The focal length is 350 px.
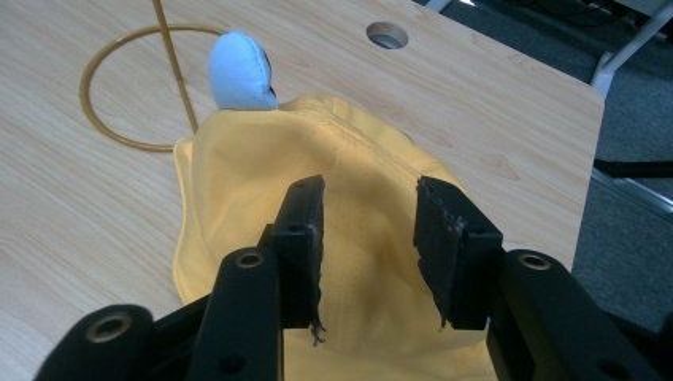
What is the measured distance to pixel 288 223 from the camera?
0.077 meters

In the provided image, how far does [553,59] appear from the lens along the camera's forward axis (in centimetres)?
144.5

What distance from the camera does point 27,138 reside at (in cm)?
26.6

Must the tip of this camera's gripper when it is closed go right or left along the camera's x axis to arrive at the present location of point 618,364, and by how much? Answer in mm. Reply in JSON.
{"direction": "right", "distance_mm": 29}

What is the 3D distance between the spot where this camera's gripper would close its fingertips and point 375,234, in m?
0.031

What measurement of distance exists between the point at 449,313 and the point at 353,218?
0.212 ft

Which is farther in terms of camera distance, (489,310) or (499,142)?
(499,142)

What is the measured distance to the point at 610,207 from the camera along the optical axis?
3.567 ft

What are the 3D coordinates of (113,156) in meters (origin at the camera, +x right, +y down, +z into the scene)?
(-0.174, -0.026, 0.269)

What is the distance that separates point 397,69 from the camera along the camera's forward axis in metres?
0.367

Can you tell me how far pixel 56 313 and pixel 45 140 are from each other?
0.139 metres

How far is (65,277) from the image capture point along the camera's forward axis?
22.1 centimetres

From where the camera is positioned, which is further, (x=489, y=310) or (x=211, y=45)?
(x=211, y=45)

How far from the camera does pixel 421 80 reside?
363 mm

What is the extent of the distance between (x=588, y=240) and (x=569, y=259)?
3.038 ft

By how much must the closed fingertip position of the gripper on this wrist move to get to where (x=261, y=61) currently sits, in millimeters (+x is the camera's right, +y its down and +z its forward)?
(-38, -58, 24)

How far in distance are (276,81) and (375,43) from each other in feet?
0.426

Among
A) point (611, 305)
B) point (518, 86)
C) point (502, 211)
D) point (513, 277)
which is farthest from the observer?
point (611, 305)

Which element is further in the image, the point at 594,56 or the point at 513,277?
the point at 594,56

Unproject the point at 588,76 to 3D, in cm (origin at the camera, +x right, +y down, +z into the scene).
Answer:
(104.3, -46.8, 141.6)

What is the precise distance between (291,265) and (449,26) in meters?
0.435

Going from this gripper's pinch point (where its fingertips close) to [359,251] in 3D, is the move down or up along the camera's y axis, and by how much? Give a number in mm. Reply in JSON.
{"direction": "down", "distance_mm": 19}

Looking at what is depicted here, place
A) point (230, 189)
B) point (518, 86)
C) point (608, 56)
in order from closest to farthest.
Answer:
point (230, 189) → point (518, 86) → point (608, 56)

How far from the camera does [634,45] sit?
1269 mm

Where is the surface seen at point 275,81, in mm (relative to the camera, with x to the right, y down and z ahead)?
(-59, -105, 333)

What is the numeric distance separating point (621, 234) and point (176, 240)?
1269 mm

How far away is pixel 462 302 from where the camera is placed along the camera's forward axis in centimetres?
7.8
